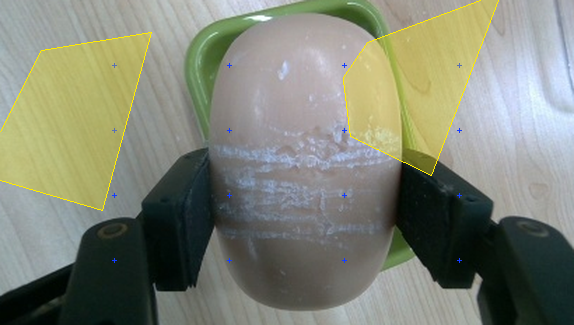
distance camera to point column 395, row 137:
8.0 centimetres.
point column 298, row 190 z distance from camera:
7.4 centimetres.
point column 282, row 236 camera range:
7.7 centimetres.
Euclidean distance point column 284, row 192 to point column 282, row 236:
1.2 centimetres.
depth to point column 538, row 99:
19.7 centimetres.
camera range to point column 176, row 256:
6.8 centimetres.
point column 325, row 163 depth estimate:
7.3 centimetres.
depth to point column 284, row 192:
7.5 centimetres.
